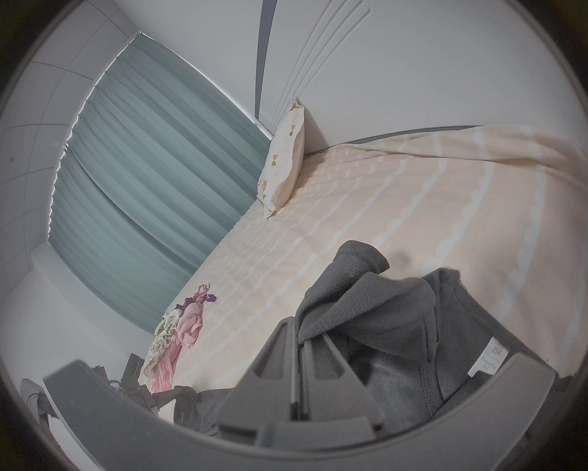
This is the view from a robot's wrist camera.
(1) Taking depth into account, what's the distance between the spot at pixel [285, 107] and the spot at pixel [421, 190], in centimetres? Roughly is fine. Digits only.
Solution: 63
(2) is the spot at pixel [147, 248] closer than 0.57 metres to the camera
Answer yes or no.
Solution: no
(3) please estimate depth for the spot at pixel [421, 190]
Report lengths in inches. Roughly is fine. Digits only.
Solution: 7
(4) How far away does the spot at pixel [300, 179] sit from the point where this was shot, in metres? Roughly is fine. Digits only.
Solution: 0.63
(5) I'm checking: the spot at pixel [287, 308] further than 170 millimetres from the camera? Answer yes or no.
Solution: yes
